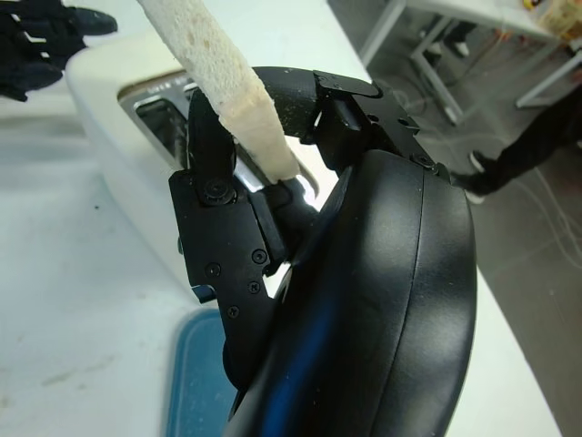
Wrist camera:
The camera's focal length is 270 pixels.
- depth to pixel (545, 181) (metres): 2.0
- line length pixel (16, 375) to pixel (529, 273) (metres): 2.1
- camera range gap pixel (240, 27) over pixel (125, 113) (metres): 0.3
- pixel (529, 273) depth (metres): 1.5
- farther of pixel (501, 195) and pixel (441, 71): pixel (441, 71)
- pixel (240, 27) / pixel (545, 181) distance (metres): 2.5
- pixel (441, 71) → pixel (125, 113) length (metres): 2.6
